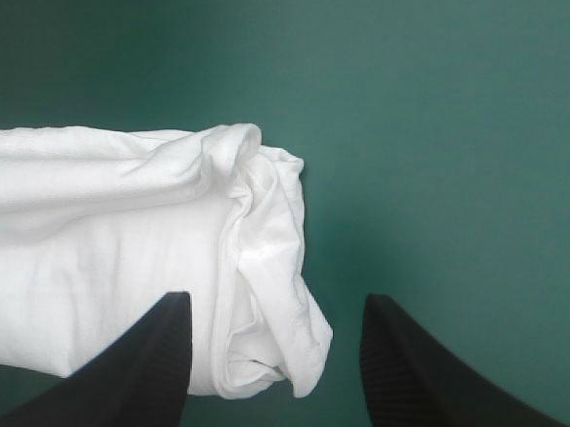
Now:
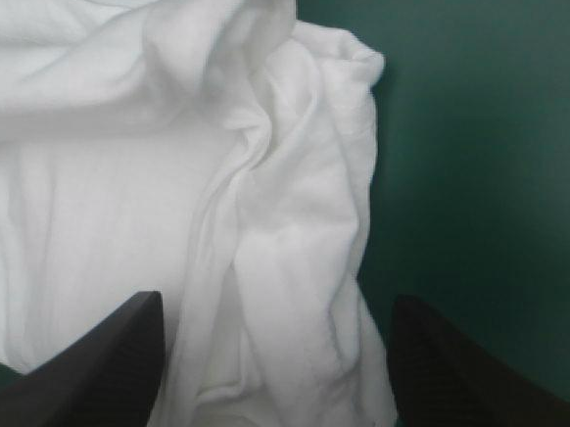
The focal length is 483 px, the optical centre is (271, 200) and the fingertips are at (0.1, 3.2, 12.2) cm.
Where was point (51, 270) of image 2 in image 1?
[126, 290]
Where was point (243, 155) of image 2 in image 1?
[239, 210]
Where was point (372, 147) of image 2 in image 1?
[302, 204]
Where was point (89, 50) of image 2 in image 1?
[159, 159]
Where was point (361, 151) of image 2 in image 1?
[297, 206]
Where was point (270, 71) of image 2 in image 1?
[249, 168]
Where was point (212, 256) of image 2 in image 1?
[229, 263]
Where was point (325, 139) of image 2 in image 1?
[281, 199]
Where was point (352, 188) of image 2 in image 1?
[295, 225]
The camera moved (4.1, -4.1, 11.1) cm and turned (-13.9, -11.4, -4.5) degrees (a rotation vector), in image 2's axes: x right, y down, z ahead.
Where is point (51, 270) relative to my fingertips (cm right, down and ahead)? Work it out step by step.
In image 1: (126, 290)
Lens distortion: small
Corrected for the turn = (126, 290) rotated by (13.9, 11.4, 4.5) degrees = (226, 163)
Disparity in x = 226 - 51 = 175 px
Pixels from centre = 226 - 271 = -45 px
Depth = (focal length · move right - pixels from centre · move ahead) / disparity = (483 · 4.1 - (-45) · 11.1) / 175 = (1980.3 - (-499.5)) / 175 = 2479.8 / 175 = 14.2 cm
Right of the camera = (x - centre x) · depth / focal length = (51 - 271) · 14.2 / 483 = -6.5 cm
Down from the camera = (y - centre y) · depth / focal length = (270 - 200) · 14.2 / 483 = 2.1 cm
From the fingertips = (right, down, depth) - fingertips = (-6.5, 2.1, 14.2) - (0.1, 3.2, 12.2) = (-6.6, -1.1, 2.0) cm
If I closed now, would that point be between the fingertips? no
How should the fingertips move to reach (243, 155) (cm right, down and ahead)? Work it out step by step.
In image 1: (239, 210)
Lens distortion: small
Corrected for the turn = (239, 210) rotated by (13.9, 11.4, 4.5) degrees = (340, 92)
Disparity in x = 340 - 243 = 97 px
Pixels from centre = 340 - 271 = 69 px
Depth = (focal length · move right - pixels from centre · move ahead) / disparity = (483 · 4.1 - 69 · 11.1) / 97 = (1980.3 - 765.9) / 97 = 1214.4 / 97 = 12.5 cm
Right of the camera = (x - centre x) · depth / focal length = (243 - 271) · 12.5 / 483 = -0.7 cm
Down from the camera = (y - centre y) · depth / focal length = (155 - 200) · 12.5 / 483 = -1.2 cm
From the fingertips = (right, down, depth) - fingertips = (-0.7, -1.2, 12.5) - (0.1, 3.2, 12.2) = (-0.8, -4.4, 0.3) cm
If I closed now, would that point be between the fingertips? no
